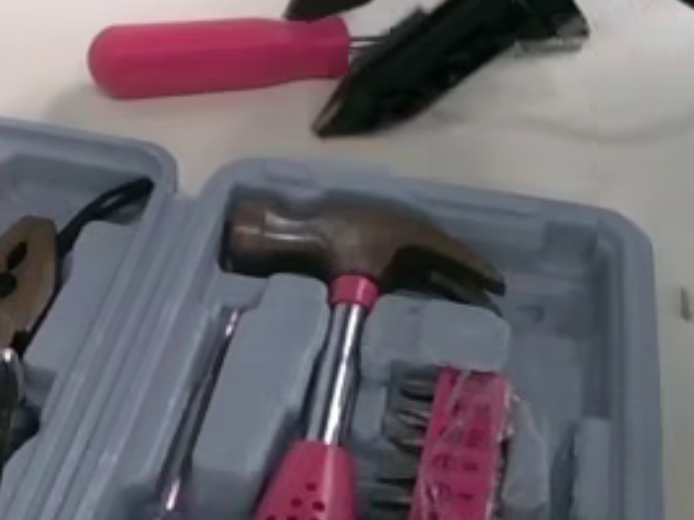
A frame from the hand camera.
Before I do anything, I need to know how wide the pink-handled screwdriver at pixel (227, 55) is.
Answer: 2.2 cm
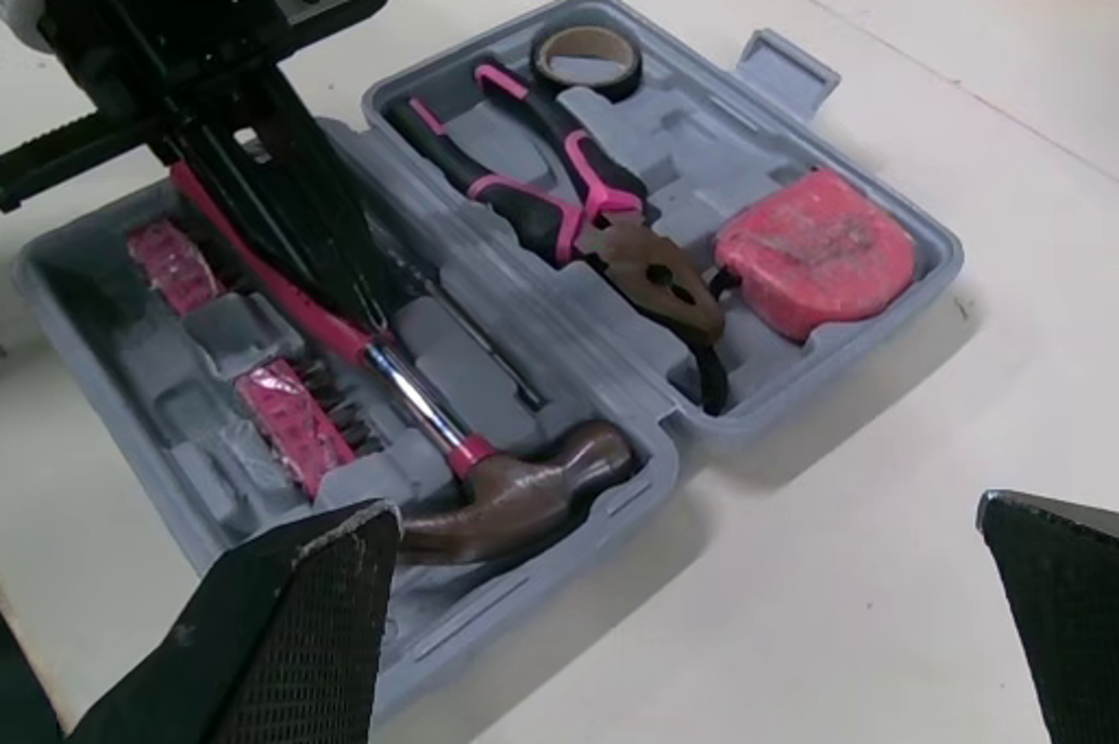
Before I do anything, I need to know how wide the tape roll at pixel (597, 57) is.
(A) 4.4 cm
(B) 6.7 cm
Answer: A
